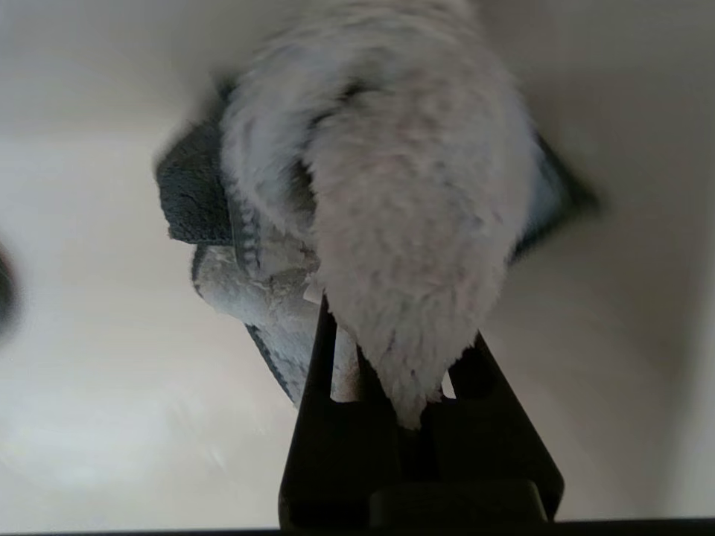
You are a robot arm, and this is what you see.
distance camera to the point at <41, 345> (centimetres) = 22.5
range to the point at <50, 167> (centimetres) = 20.8
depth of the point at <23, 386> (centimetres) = 23.0
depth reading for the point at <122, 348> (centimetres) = 22.4
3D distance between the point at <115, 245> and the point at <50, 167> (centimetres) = 4.4
